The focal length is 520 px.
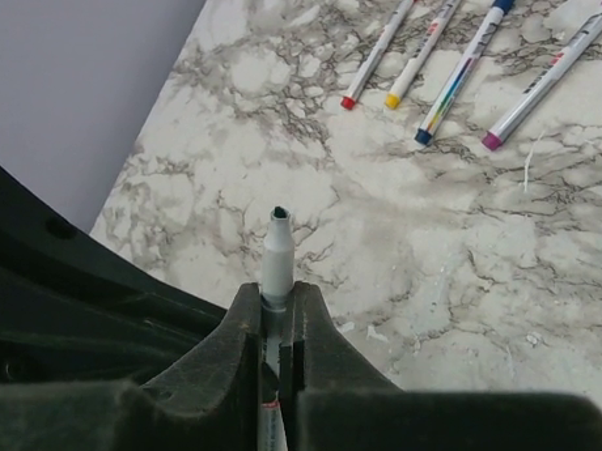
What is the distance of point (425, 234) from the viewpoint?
1.067 ft

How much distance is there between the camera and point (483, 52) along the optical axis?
345 mm

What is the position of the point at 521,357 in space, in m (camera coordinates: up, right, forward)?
(-0.067, 0.112, 0.259)

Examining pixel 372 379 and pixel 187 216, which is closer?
pixel 372 379

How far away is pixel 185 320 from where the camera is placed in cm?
15.8

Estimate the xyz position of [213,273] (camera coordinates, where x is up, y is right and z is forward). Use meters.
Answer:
(-0.043, -0.078, 0.463)

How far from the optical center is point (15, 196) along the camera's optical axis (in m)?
0.157

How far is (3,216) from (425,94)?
11.59 inches

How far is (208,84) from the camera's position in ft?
1.980

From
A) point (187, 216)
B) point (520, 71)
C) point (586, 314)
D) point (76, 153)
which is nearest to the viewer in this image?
point (586, 314)

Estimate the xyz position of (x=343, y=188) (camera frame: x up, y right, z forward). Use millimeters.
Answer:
(28, 32, 390)

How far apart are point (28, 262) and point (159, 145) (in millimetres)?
502

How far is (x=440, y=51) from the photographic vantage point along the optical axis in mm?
373

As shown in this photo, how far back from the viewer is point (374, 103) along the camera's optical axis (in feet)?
1.310

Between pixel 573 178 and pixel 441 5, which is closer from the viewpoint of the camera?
pixel 573 178

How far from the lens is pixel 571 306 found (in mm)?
252

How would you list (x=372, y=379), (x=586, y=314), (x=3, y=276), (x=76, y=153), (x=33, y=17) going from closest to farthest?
1. (x=372, y=379)
2. (x=3, y=276)
3. (x=586, y=314)
4. (x=33, y=17)
5. (x=76, y=153)

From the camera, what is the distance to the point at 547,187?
0.282m

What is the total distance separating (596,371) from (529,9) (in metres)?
0.231

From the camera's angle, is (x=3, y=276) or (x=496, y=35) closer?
(x=3, y=276)

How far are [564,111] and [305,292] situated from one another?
23.3 centimetres

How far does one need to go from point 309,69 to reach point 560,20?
0.222 m
